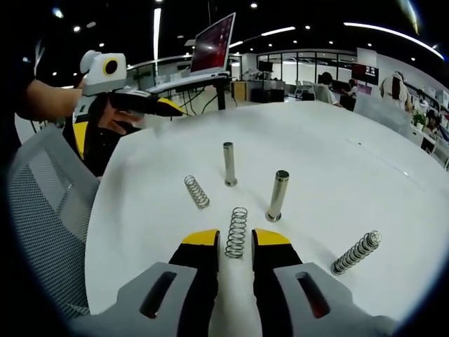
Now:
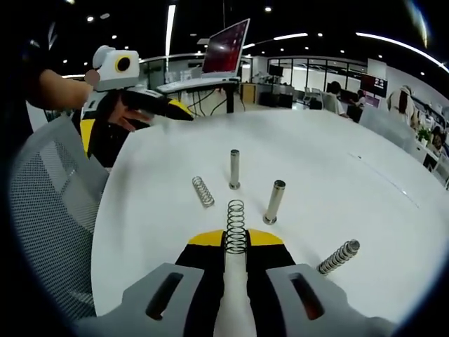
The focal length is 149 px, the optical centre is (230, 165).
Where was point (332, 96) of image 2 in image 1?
[324, 87]
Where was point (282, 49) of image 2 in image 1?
[270, 44]
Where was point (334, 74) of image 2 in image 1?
[325, 65]
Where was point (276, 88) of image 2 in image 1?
[267, 84]
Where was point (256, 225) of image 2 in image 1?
[260, 224]
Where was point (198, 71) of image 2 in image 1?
[187, 72]
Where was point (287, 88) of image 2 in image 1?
[278, 83]
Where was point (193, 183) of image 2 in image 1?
[186, 183]
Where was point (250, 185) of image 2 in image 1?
[247, 182]
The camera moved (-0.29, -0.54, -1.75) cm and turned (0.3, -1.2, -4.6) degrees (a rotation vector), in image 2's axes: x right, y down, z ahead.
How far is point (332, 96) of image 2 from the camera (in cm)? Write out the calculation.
Match in image 1: (324, 87)
Lens distortion: too large to triangulate
Depth by eye ≈ 171.3 cm
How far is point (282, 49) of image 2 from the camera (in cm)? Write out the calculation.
Match in image 1: (270, 44)
Lens distortion: too large to triangulate
Depth by eye ≈ 439.8 cm
